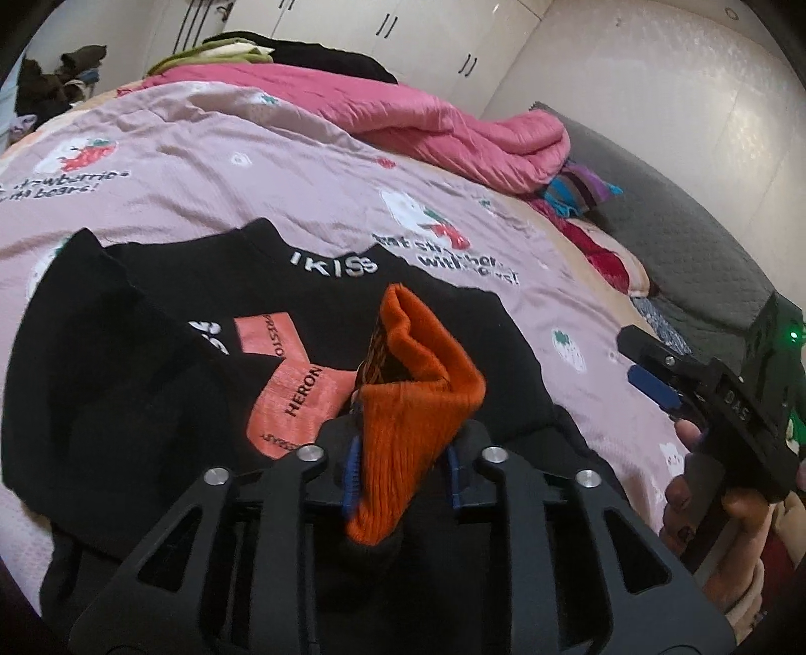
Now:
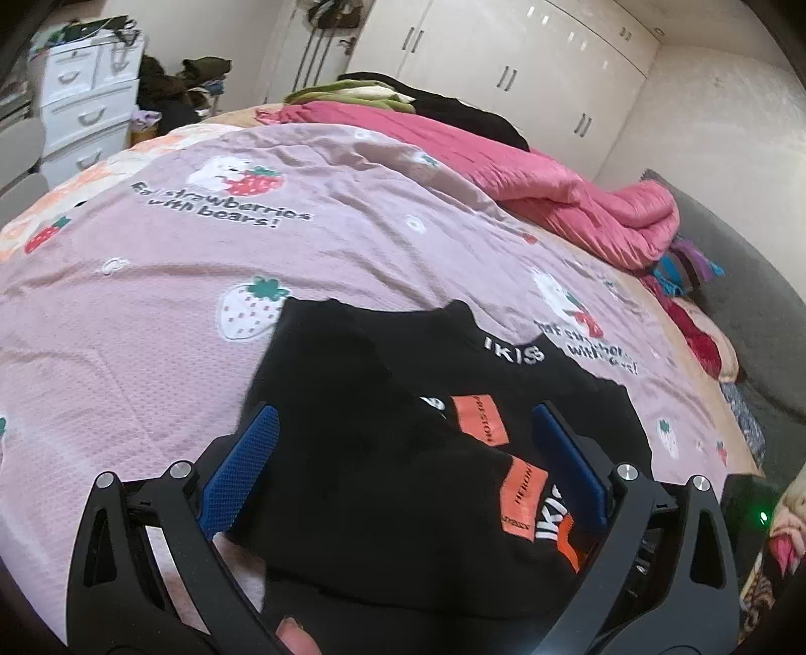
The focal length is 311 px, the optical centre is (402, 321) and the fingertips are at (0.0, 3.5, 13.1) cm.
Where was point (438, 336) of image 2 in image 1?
[228, 257]
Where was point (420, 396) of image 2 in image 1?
[189, 321]
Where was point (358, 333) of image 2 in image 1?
[113, 261]
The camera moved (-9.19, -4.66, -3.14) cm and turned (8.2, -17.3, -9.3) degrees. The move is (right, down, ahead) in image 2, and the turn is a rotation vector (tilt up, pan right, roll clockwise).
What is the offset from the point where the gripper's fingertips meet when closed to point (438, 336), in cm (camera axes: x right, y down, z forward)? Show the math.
In image 1: (228, 257)
Lens distortion: too large to triangulate
Depth ≈ 28.0 cm
Right of the camera = (x − centre x) × depth / focal length = (438 − 402) × 28.0 / 311 = 3.2 cm
Down from the camera = (y − centre y) × depth / focal length = (336 − 321) × 28.0 / 311 = 1.4 cm
From the fingertips = (right, down, depth) − fingertips = (3.2, 1.4, 28.0) − (0.0, 3.5, 13.1) = (3.2, -2.1, 14.9) cm
Between the fingers? no
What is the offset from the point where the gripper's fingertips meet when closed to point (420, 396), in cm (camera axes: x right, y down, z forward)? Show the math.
In image 1: (189, 321)
Lens distortion: too large to triangulate
Depth ≈ 22.5 cm
Right of the camera ≈ 1.3 cm
Down from the camera ≈ 5.6 cm
From the fingertips = (right, down, depth) − fingertips = (1.3, 5.6, 22.5) − (0.0, 3.5, 13.1) = (1.3, 2.1, 9.4) cm
Between the fingers? no
